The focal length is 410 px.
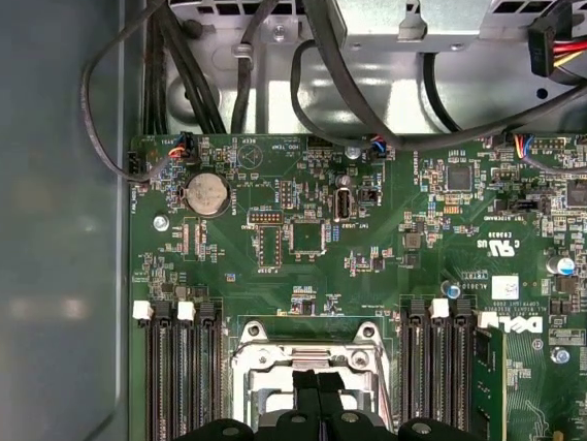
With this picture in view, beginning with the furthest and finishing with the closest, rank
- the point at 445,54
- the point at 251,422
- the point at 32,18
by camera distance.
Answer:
1. the point at 445,54
2. the point at 251,422
3. the point at 32,18

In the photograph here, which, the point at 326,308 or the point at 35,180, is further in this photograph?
the point at 326,308

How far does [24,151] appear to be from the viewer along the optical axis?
130mm

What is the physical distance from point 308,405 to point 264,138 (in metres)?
0.127

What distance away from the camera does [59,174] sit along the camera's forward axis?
5.86 inches

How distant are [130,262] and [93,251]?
3.0cm

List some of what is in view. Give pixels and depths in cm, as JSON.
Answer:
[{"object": "green motherboard", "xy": [302, 245], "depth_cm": 20.0}, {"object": "case wall", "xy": [44, 234], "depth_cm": 14.0}]

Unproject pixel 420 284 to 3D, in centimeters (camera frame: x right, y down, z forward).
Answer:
(6.2, 3.1, 19.8)

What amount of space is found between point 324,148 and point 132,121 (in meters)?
0.098

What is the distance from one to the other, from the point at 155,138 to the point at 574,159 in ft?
0.677

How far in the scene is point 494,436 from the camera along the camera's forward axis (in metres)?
0.168

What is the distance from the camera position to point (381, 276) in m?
0.199

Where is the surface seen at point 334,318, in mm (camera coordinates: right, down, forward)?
(20, 48, 198)

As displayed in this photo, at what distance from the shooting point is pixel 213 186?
0.642ft

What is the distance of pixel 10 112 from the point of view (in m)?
0.123

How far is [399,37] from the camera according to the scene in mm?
123

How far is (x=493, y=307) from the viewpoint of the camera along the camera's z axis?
197mm

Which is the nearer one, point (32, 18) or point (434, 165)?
point (32, 18)
